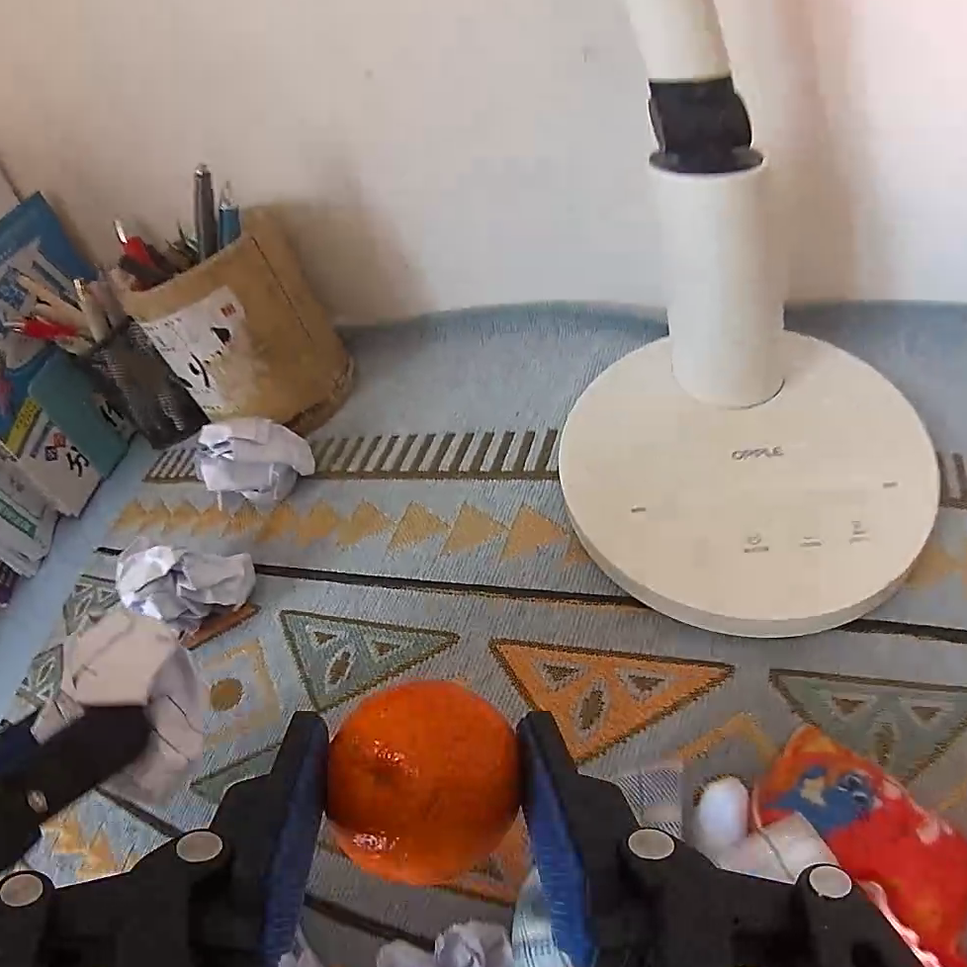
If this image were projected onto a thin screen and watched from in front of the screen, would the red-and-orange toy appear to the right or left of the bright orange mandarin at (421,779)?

Right

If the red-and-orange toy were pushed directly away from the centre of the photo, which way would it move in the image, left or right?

Right

